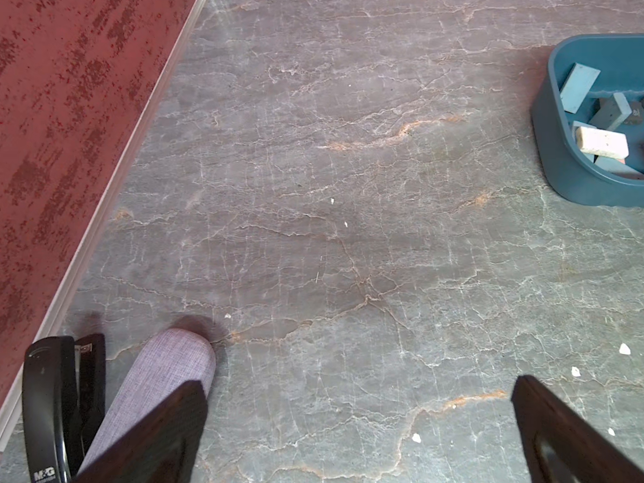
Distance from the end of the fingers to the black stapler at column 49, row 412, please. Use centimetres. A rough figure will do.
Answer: 27 centimetres
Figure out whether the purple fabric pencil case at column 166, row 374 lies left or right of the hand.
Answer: Left
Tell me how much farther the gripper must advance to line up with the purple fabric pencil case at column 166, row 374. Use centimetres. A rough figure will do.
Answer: 10 centimetres
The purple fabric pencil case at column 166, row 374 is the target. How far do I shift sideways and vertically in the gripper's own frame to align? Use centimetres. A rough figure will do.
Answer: Left 15 centimetres / down 12 centimetres
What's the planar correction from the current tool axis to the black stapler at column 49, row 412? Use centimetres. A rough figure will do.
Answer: Left 22 centimetres / down 13 centimetres
